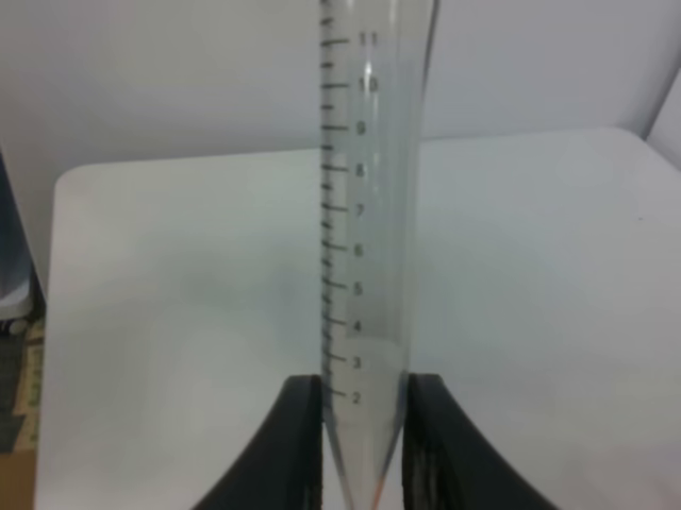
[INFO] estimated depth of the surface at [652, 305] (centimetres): 48.8
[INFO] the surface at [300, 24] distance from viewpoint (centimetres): 54.1
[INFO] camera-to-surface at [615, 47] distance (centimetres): 62.9
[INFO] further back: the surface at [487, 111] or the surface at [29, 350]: surface at [29, 350]
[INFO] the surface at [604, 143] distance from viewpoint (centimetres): 67.3
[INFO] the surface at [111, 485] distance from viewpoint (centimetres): 33.6
